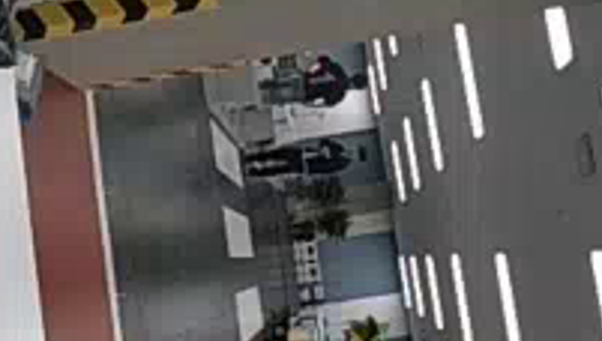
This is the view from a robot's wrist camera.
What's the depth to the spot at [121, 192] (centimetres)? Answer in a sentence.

Relative to the camera, the spot at [121, 192] sits at a depth of 354.0 cm.

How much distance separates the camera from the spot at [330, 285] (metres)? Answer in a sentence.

The camera sees the spot at [330, 285] at a depth of 9.107 m.

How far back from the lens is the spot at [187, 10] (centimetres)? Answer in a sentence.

The spot at [187, 10] sits 235.6 cm from the camera.

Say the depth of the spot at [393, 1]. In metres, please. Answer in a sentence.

Measured from the camera, the spot at [393, 1] is 2.612 m away.

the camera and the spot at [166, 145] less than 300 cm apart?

no

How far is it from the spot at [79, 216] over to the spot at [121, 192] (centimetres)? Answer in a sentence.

As the crow flies, the spot at [79, 216] to the spot at [121, 192] is 66.7 cm.

